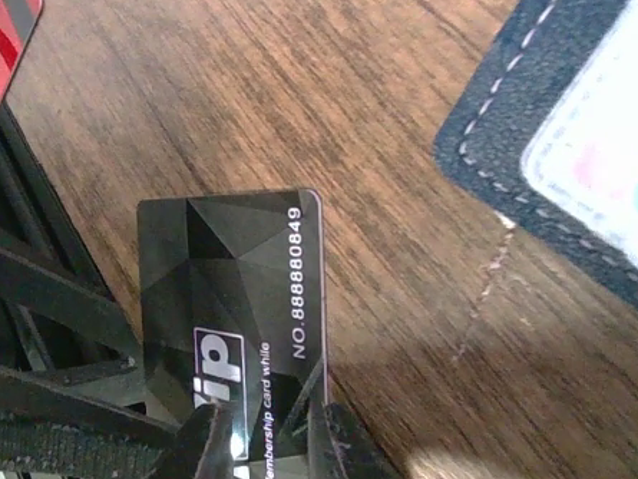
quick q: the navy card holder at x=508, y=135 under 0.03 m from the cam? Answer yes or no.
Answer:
No.
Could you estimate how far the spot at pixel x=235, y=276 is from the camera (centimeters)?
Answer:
About 10.9 cm from the camera.
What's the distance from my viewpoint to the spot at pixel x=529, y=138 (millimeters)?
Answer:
70 mm or so.
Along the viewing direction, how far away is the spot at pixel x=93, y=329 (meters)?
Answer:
Maybe 0.135 m.
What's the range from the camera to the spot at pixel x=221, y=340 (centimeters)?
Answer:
The depth is 11.2 cm.
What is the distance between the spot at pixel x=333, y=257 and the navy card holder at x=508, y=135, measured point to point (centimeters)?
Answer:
That's roughly 3.6 cm.
